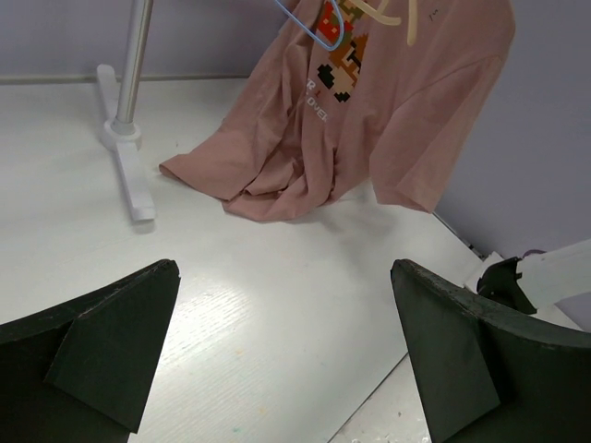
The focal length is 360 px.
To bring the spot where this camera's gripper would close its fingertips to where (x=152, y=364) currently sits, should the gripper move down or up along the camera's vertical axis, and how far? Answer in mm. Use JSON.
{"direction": "down", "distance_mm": 31}

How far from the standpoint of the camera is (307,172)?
2.071 feet

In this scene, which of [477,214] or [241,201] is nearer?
[241,201]

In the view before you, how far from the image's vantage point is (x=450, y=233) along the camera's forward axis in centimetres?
80.6

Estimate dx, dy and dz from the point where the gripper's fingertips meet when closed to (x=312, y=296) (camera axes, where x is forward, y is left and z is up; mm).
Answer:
(386, -27, -87)

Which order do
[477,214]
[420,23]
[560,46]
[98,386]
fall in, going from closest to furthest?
[98,386] → [420,23] → [560,46] → [477,214]

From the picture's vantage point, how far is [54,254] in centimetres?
42.1

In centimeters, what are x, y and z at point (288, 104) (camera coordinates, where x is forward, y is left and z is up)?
(65.5, 1.7, 22.2)

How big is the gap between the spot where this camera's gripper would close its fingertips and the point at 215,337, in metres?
0.322

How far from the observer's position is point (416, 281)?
12.4 centimetres

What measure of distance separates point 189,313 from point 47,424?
0.381 m

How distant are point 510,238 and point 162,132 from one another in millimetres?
757

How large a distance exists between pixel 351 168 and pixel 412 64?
18.3cm

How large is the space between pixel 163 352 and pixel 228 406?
9.3cm

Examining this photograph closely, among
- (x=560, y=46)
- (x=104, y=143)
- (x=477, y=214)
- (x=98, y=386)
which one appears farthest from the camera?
(x=477, y=214)

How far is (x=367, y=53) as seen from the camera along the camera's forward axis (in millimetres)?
556

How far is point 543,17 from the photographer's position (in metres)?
0.641

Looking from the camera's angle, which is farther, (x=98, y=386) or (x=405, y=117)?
(x=405, y=117)

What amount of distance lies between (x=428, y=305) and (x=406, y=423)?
427mm

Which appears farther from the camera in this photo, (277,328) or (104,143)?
(104,143)

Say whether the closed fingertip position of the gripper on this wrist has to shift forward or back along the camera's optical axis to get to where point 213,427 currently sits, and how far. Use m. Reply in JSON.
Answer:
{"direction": "forward", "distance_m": 0.222}

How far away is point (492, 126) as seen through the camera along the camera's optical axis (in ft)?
2.467

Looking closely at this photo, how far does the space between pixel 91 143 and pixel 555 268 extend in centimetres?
68.9

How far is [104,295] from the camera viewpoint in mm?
101

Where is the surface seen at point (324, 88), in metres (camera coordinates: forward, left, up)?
(0.623, -0.046, 0.240)

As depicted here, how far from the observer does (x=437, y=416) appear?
10.5 centimetres

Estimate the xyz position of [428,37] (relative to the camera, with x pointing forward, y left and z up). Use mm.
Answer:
(472, -173, 250)
